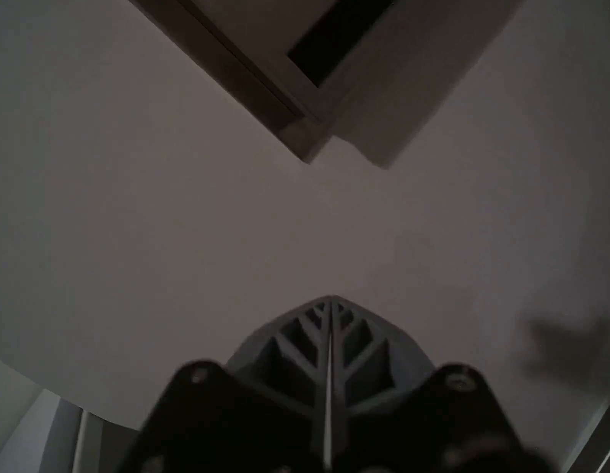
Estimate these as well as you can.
> How far is the point at [608, 114] located from the point at [558, 427] in millimeters? Format: JSON
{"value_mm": 551}
> How much greater is the camera distance to the point at [608, 114] than to the point at [471, 387] in millimeters? Format: JSON
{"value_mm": 413}
> distance camera the point at [259, 165]
Report lengths in millimeters. Format: JSON
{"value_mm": 314}
> Quick one: depth of the point at [558, 427] in millimeters? Format: JSON
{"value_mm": 606}
> checking depth order, the point at [59, 405] or the point at [239, 413] nearer the camera? Format: JSON
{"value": "point at [239, 413]"}
